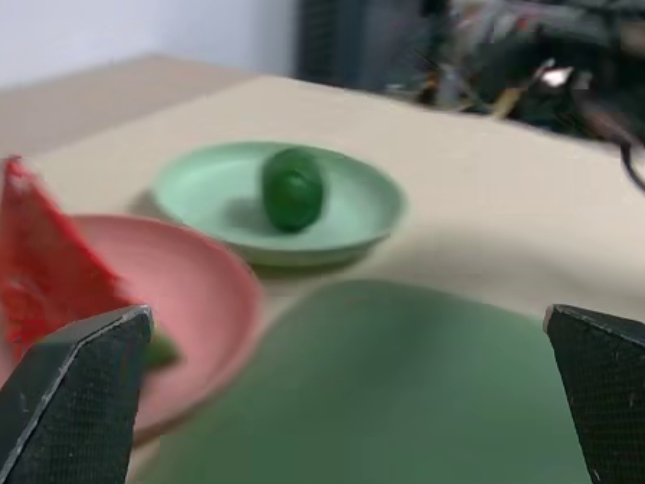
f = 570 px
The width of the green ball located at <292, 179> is 2 inches.
